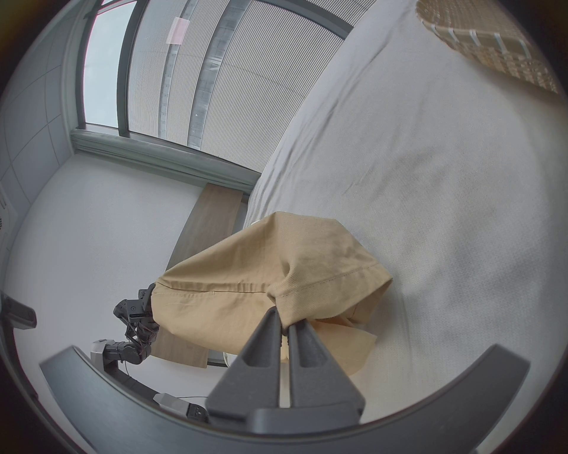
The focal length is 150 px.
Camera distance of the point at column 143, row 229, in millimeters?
roughly 966 millimeters

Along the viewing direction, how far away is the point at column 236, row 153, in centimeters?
roughly 133.6 centimeters

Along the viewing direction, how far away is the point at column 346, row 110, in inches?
roughly 12.4 inches

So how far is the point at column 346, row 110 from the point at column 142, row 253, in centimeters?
roughly 141.3 centimeters

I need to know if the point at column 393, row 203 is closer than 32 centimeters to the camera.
yes

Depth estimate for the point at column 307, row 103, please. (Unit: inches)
roughly 27.8 inches

